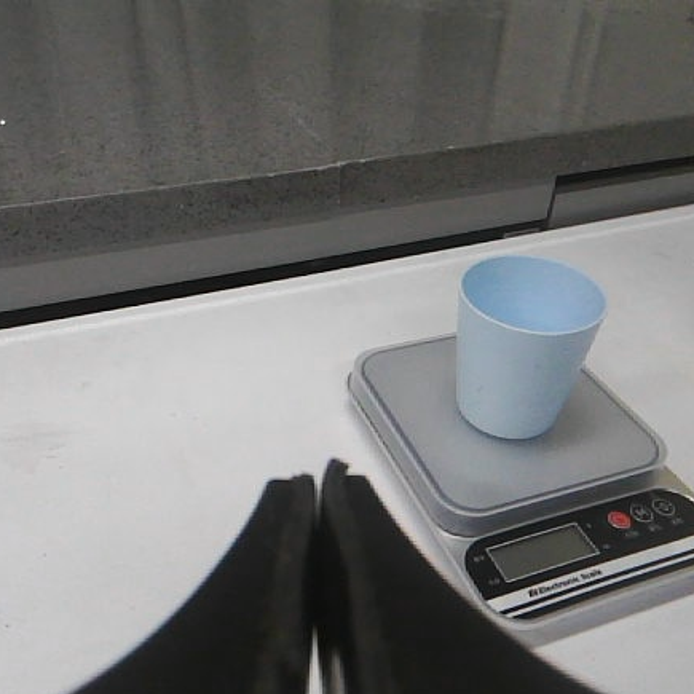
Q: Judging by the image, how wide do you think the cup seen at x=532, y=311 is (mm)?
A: 66 mm
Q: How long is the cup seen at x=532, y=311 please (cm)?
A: 10.0 cm
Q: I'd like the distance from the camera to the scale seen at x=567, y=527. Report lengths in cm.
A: 41.1 cm
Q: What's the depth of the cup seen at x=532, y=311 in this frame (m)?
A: 0.441 m
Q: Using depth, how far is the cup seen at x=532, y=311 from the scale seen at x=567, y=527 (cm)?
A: 11.8 cm
